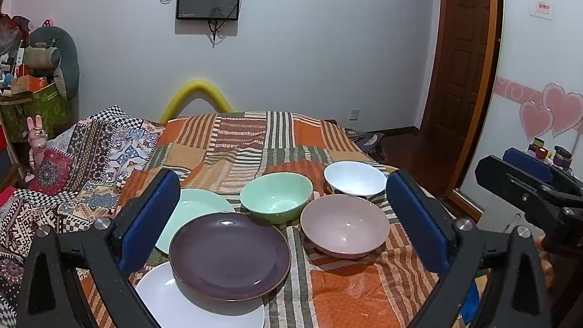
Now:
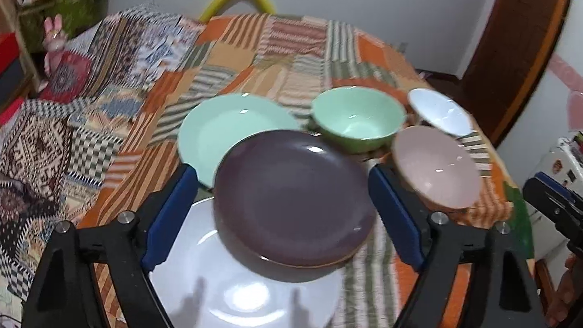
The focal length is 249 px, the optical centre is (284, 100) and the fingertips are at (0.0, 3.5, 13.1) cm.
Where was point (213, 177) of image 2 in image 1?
[169, 247]
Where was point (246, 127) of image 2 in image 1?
[192, 213]
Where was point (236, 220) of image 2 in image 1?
[183, 271]
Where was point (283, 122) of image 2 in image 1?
[221, 207]
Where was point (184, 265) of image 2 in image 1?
[152, 302]
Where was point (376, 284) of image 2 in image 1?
[296, 315]
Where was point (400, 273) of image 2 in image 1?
[318, 307]
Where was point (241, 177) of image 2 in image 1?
[187, 245]
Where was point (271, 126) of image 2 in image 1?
[211, 210]
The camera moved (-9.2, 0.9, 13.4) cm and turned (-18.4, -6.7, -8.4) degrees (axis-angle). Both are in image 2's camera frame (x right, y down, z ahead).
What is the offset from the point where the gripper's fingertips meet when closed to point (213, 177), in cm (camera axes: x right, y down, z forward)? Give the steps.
In image 1: (169, 247)
Lens distortion: too large to triangulate
Estimated depth: about 30.4 cm
Right of the camera: about -9.3 cm
Down from the camera: about 10.1 cm
Offset = (right, down, depth) - fingertips = (-9.3, 10.1, 30.4) - (0.0, 3.5, 13.1) = (-9.3, 6.6, 17.3) cm
Between the fingers? no
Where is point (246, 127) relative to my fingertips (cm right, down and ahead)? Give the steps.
In image 1: (192, 213)
Lens distortion: too large to triangulate
Estimated depth: about 38.8 cm
Right of the camera: about -5.9 cm
Down from the camera: about 4.4 cm
Offset = (right, down, depth) - fingertips = (-5.9, 4.4, 38.8) - (0.0, 3.5, 13.1) = (-5.9, 0.9, 25.7) cm
Between the fingers? no
